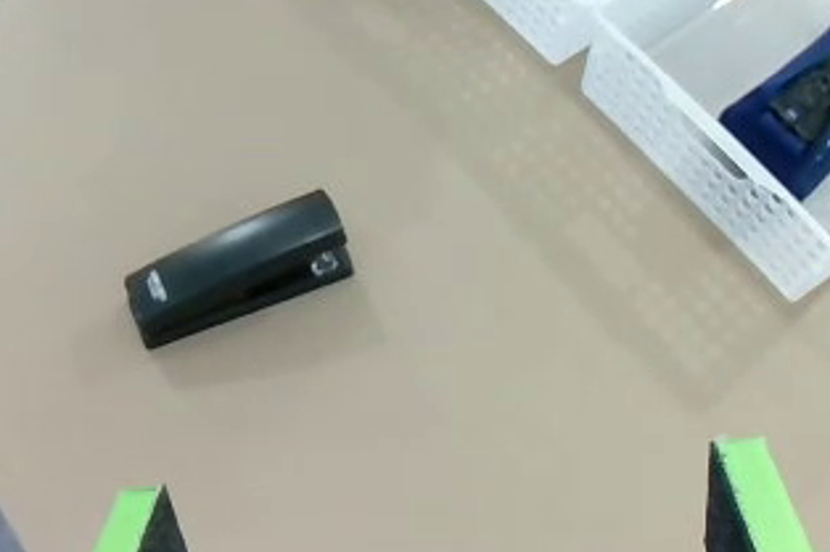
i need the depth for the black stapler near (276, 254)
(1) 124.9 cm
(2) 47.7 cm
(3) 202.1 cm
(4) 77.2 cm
(2) 47.7 cm
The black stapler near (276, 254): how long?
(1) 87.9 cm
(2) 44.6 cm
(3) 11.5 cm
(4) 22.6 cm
(3) 11.5 cm
